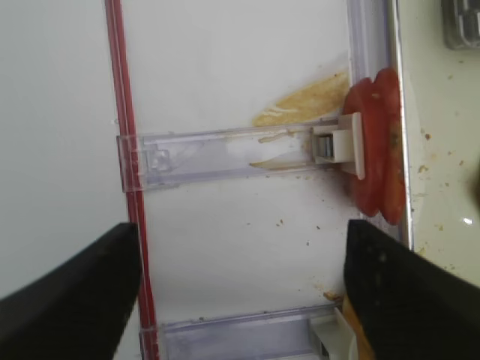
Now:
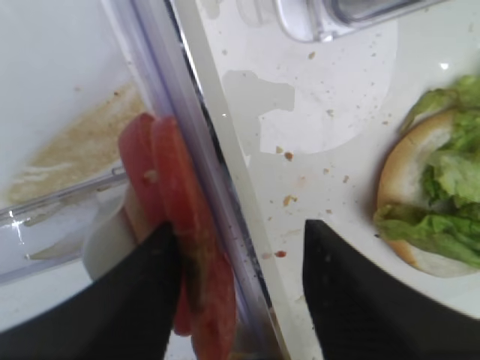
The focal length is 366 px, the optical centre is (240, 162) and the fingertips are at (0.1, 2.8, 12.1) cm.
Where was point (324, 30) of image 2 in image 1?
out of view
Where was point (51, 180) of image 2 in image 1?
[282, 118]
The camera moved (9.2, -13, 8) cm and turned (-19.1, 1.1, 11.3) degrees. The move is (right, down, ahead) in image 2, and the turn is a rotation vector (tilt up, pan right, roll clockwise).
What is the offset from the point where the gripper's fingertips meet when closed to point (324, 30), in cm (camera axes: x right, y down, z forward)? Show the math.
Same point in image 1: out of view, so can't triangulate
Depth ≈ 10.5 cm
Right of the camera = (x - centre x) * depth / focal length = (324 - 240) * 10.5 / 366 = 2.4 cm
Down from the camera = (y - centre y) * depth / focal length = (30 - 162) * 10.5 / 366 = -3.8 cm
Offset = (right, down, depth) - fingertips = (2.4, -3.8, 10.5) - (0.1, 2.8, 12.1) = (2.3, -6.6, -1.6) cm
Would the fingertips close on that exact spot? no
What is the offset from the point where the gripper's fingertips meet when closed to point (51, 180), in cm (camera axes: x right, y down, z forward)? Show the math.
Same point in image 1: (282, 118)
Lens distortion: small
Corrected for the turn = (282, 118) rotated by (19.1, -1.1, -11.3) degrees = (256, -23)
Disparity in x = 256 - 51 = 205 px
Pixels from centre = 256 - 240 = 16 px
Depth = (focal length * move right - pixels from centre * move ahead) / disparity = (366 * 9.2 - 16 * 8) / 205 = (3367.2 - 128) / 205 = 3239.2 / 205 = 15.8 cm
Right of the camera = (x - centre x) * depth / focal length = (51 - 240) * 15.8 / 366 = -8.2 cm
Down from the camera = (y - centre y) * depth / focal length = (180 - 162) * 15.8 / 366 = 0.8 cm
Offset = (right, down, depth) - fingertips = (-8.2, 0.8, 15.8) - (0.1, 2.8, 12.1) = (-8.3, -2.0, 3.7) cm
Would the fingertips close on that exact spot? no
